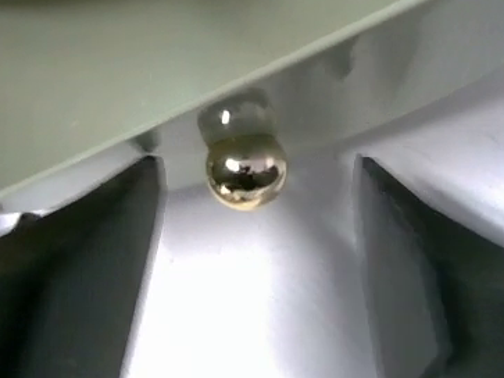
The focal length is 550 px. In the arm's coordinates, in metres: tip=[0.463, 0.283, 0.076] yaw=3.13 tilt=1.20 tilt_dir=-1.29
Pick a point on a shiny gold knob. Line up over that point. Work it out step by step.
Shiny gold knob: pixel (245, 168)
Where the gripper would land: (257, 170)
Error right in the image ≈ 0.000 m
Error up in the image ≈ 0.000 m
Image right, in the arm's axes = (cos(yaw), sin(yaw)) = (cos(3.13), sin(3.13)) = (-1.000, 0.012)
Image up, in the arm's axes = (-sin(yaw), cos(yaw)) = (-0.012, -1.000)
Move = error right * image right + error up * image up = 0.000 * (-1.000, 0.012) + 0.000 * (-0.012, -1.000) = (0.000, 0.000) m
Target = tip + move = (0.463, 0.283) + (0.000, 0.000) = (0.463, 0.283) m
Distance to move = sqrt(0.000^2 + 0.000^2) = 0.000 m
Lined up already (within 0.02 m)? 0.000 < 0.02, so yes
